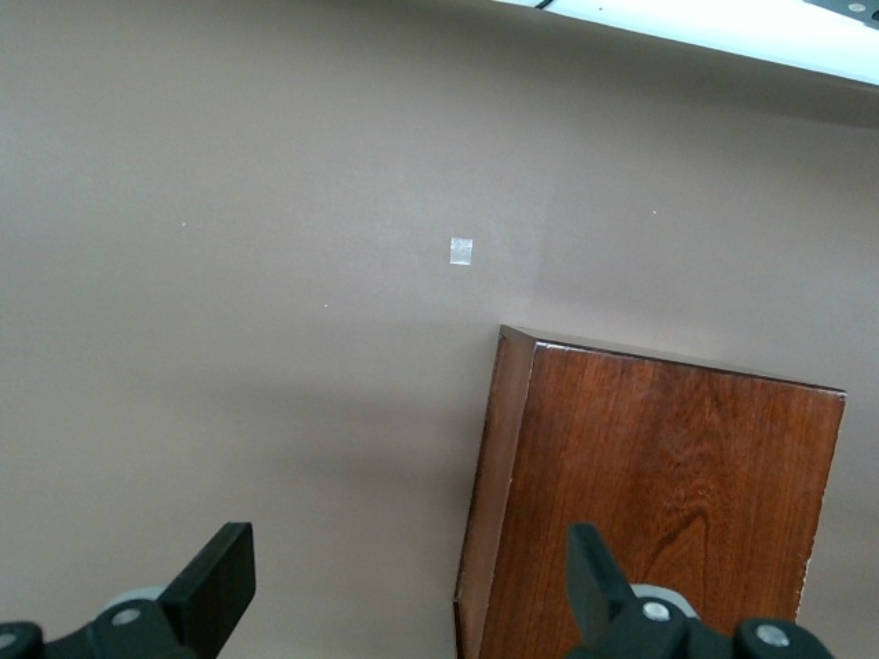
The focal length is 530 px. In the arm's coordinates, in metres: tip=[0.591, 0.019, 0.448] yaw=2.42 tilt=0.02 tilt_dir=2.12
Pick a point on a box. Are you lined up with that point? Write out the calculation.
Box: pixel (659, 496)
Going straight down, the gripper lands at: (426, 352)
Error right in the picture ≈ 0.187 m
Error up in the picture ≈ -0.094 m
Picture right, in the arm's axes = (cos(yaw), sin(yaw)) = (cos(2.42), sin(2.42)) = (-0.751, 0.661)
Picture up, in the arm's axes = (-sin(yaw), cos(yaw)) = (-0.661, -0.751)
Move = error right × picture right + error up × picture up = 0.187 × (-0.751, 0.661) + (-0.094) × (-0.661, -0.751) = (-0.078, 0.194) m
New position = tip + move = (0.591, 0.019) + (-0.078, 0.194) = (0.513, 0.213) m
Length of the move = √((-0.078)² + 0.194²) = 0.209 m
Lined up (within 0.02 m)? 0.209 ≥ 0.02, so no
